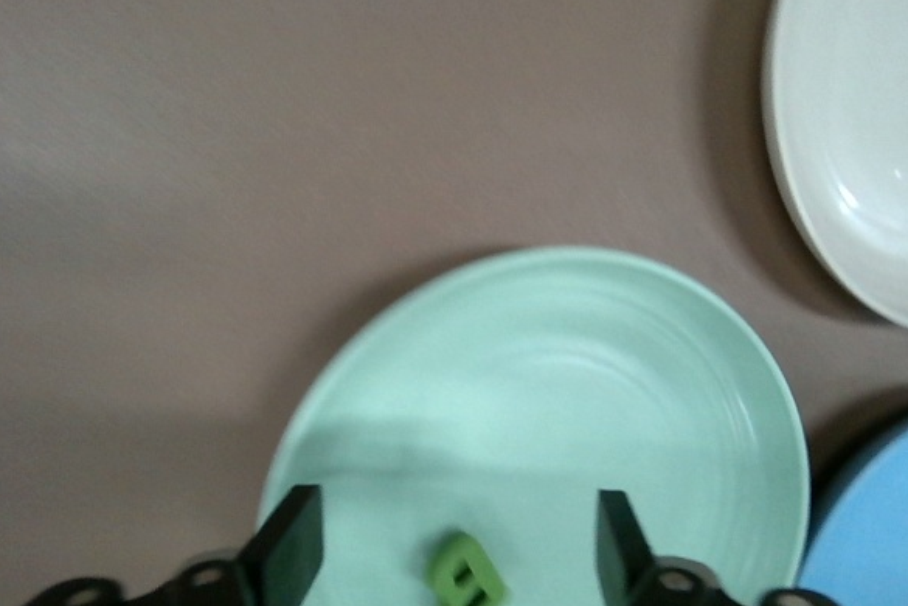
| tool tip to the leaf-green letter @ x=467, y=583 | 6 cm |
